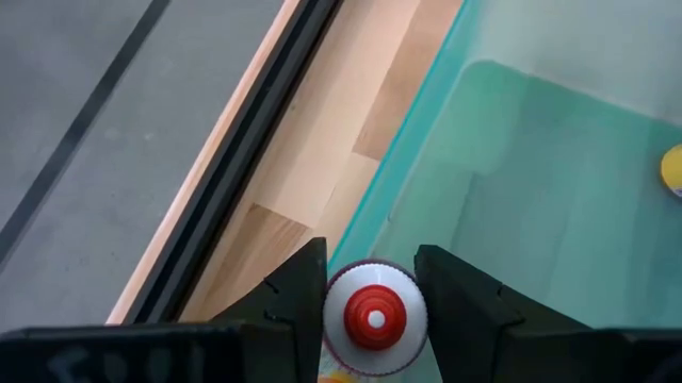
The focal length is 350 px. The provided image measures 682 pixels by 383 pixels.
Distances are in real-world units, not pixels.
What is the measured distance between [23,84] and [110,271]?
0.92 metres

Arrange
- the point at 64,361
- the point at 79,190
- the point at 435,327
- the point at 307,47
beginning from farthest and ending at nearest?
1. the point at 79,190
2. the point at 307,47
3. the point at 435,327
4. the point at 64,361

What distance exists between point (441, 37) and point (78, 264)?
136.2 cm

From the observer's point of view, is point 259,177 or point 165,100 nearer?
point 259,177

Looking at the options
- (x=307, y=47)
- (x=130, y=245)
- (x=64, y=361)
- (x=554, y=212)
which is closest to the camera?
(x=64, y=361)

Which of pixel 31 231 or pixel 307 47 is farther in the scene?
pixel 31 231

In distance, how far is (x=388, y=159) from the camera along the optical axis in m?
0.21

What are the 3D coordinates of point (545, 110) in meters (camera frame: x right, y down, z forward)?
(0.123, -0.052, 0.208)

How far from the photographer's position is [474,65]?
222 millimetres

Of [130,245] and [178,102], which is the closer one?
[130,245]

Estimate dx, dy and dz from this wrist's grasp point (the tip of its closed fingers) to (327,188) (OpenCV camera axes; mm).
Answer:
(-20, -23, 101)

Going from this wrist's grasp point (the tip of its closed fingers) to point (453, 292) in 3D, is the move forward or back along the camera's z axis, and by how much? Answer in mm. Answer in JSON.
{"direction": "back", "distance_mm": 31}

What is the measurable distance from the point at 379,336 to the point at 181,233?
0.15m

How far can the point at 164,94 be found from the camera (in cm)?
126.9

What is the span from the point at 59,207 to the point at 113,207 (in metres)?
0.22

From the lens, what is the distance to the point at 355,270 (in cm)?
8.8

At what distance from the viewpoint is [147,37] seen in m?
1.35

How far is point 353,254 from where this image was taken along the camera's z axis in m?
0.20

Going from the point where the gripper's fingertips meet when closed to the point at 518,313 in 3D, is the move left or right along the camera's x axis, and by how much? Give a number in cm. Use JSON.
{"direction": "right", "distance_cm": 2.2}

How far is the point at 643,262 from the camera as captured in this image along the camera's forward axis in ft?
0.59

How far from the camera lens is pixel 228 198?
205 millimetres

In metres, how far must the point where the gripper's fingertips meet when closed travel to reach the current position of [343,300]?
0.03

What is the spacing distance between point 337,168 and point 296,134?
0.118ft

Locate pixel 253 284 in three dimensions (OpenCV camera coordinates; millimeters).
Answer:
(-53, 52, 200)

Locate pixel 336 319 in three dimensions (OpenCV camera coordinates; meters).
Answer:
(-0.002, 0.031, 0.085)

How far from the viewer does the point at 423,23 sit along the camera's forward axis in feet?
0.77

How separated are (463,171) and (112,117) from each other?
4.751 ft
